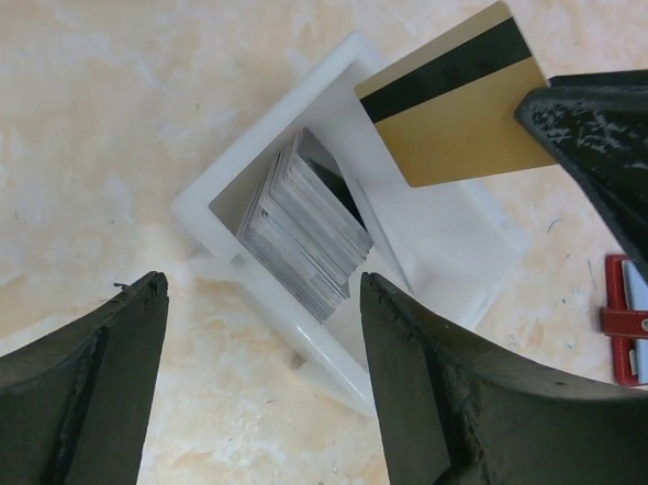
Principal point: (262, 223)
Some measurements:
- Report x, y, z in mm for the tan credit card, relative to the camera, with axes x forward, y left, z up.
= 169, -64, 44
